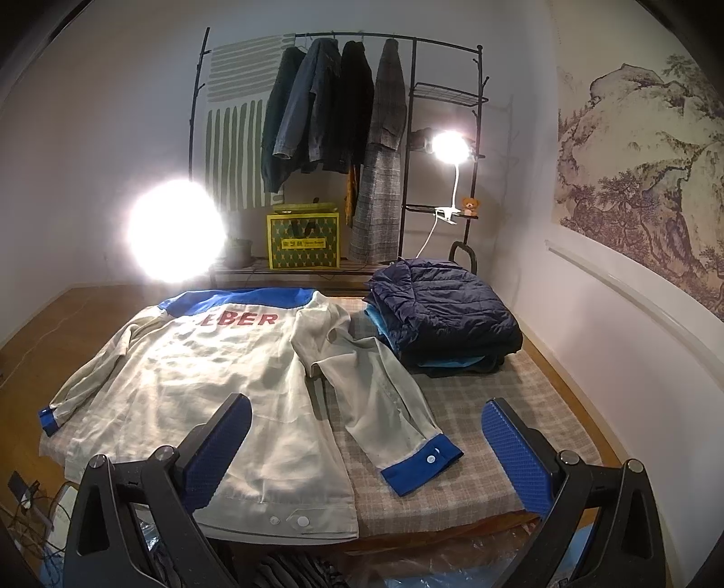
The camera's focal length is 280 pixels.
Q: Can you estimate how far the navy puffer jacket near (444,311) is from pixel (443,381), in inches? Roughly is fine. Leave out the unit.
A: 6
Q: Camera distance of pixel (410,245), in inches? Roughly is fine. Leave out the unit.
A: 65
Q: Where in the image do you see a blue cuff, and how far from the camera (in inches)?
A: (420,466), 13 in
